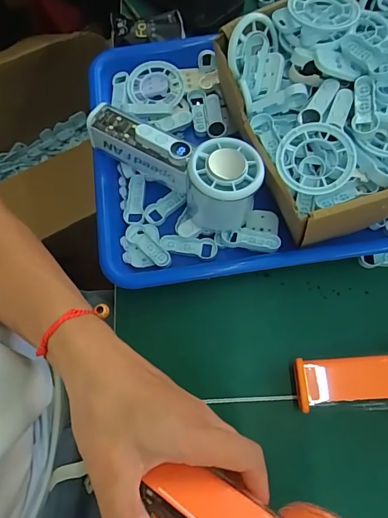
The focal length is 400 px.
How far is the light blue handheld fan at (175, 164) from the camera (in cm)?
33.6
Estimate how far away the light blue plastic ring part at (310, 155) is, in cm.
29.7
